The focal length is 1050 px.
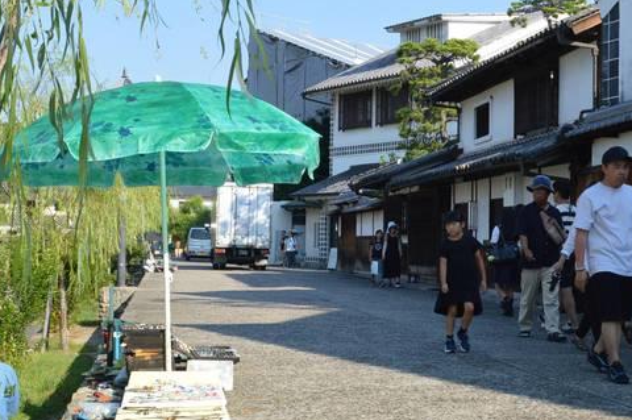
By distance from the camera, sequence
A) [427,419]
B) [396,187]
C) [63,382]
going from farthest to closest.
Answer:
[396,187]
[63,382]
[427,419]

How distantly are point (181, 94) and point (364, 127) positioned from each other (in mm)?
35559

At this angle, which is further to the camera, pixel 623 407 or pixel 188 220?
pixel 188 220

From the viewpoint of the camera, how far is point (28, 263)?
354cm

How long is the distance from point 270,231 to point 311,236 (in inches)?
98.0

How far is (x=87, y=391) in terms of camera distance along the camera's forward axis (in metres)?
7.49

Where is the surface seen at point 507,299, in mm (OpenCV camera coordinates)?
(3033, 1419, 16383)

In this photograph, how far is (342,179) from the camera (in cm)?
4192

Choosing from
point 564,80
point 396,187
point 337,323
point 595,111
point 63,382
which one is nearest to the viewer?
point 63,382

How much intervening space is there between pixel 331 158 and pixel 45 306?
30.9 meters

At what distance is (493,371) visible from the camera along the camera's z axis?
29.1 ft

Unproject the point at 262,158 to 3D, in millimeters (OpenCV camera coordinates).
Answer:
(-424, -415, 8544)

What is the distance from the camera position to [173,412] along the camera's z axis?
573cm

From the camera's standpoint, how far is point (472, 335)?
40.5 feet

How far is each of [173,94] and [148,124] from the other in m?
0.43

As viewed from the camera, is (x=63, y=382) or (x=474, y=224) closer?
(x=63, y=382)

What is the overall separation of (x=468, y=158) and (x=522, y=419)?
19.6 m

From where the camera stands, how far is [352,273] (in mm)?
39031

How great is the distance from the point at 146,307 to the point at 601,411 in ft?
39.5

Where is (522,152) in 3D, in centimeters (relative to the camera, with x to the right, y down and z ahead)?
(378, -106, 1899)

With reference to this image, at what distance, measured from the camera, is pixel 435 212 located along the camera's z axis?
28136 millimetres

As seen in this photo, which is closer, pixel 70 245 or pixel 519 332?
pixel 519 332

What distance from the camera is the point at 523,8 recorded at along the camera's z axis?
3092 cm
